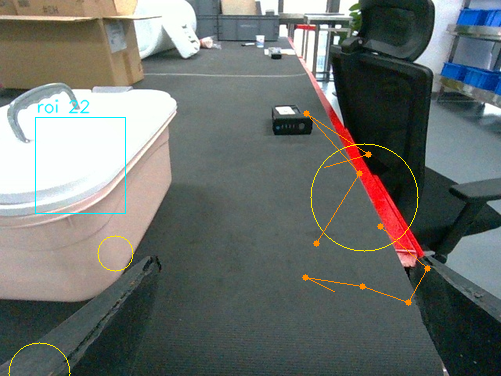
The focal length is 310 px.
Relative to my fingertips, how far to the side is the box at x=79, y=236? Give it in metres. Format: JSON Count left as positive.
{"left_m": 0.172}
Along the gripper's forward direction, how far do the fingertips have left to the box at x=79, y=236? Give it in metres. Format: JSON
{"value_m": 0.149}
